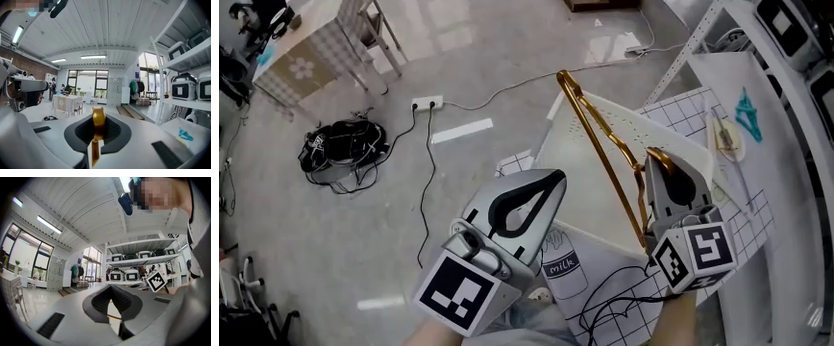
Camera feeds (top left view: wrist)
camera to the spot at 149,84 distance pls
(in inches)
133.2 in

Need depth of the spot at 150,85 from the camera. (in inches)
132.8 in

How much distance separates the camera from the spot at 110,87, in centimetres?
320.2 cm

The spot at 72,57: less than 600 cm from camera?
yes

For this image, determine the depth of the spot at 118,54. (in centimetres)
251.4 cm

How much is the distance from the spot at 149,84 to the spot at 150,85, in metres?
0.131 m

